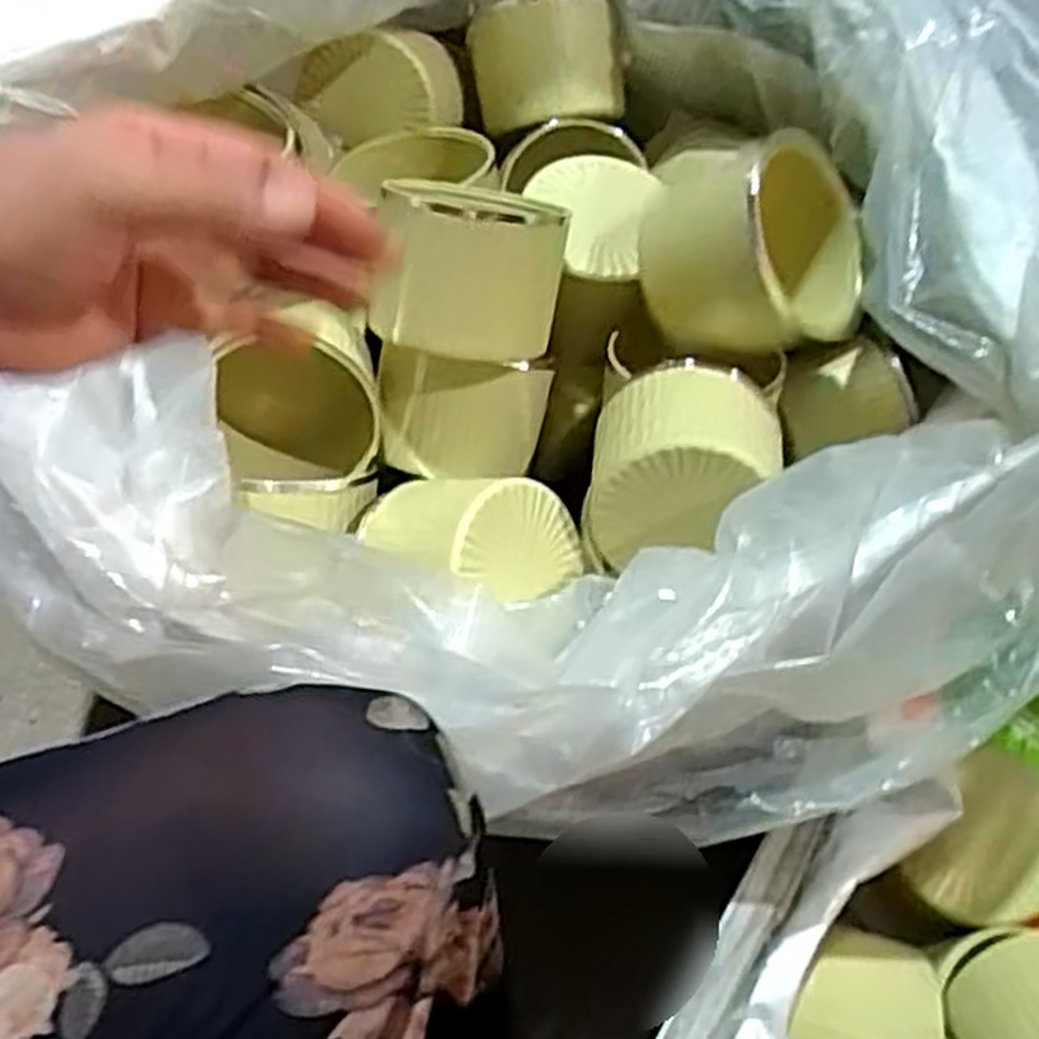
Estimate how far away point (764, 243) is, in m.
0.562
